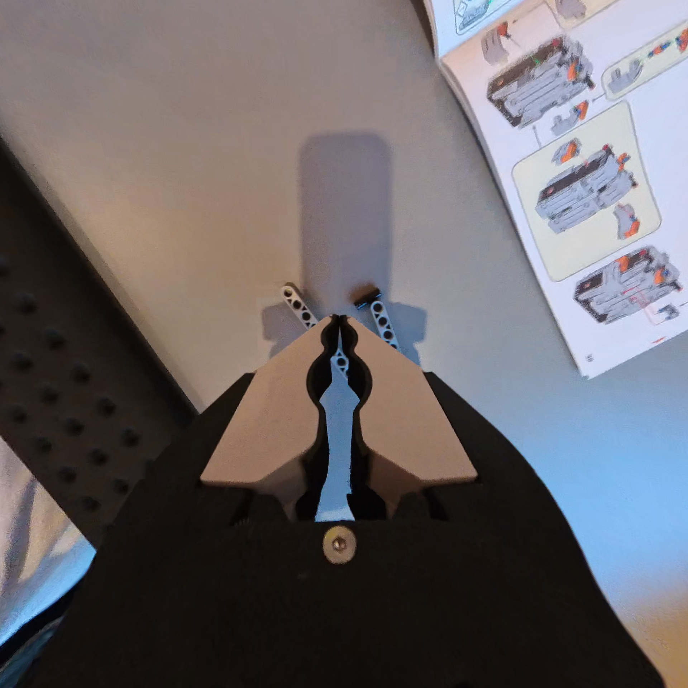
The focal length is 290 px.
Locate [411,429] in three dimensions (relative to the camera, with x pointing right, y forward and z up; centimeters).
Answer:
(1.8, 7.6, -2.3)

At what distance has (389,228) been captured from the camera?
157mm

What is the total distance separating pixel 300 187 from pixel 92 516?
0.23 metres

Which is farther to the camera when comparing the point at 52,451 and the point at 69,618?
the point at 52,451

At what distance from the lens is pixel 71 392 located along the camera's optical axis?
0.518 ft

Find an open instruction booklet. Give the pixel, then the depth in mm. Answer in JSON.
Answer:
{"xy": [596, 167], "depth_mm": 144}

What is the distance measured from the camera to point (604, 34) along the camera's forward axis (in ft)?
0.43

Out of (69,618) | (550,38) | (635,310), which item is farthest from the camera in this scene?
(635,310)

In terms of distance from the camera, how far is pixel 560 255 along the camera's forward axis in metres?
0.15

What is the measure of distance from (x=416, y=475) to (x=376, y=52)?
0.19 meters

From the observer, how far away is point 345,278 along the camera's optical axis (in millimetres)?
162

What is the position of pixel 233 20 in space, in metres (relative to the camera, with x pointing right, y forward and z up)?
(-0.054, 0.141, 0.159)

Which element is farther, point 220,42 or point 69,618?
point 220,42

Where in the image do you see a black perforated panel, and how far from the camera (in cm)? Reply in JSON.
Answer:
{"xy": [56, 372], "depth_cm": 15.6}

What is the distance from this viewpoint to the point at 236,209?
158 millimetres

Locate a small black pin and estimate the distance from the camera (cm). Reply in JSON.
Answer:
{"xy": [367, 296], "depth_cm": 16.0}

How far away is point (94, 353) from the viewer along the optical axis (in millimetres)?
154

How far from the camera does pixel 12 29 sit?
0.477ft

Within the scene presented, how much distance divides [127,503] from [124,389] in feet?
0.40

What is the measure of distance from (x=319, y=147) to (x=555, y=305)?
0.502ft
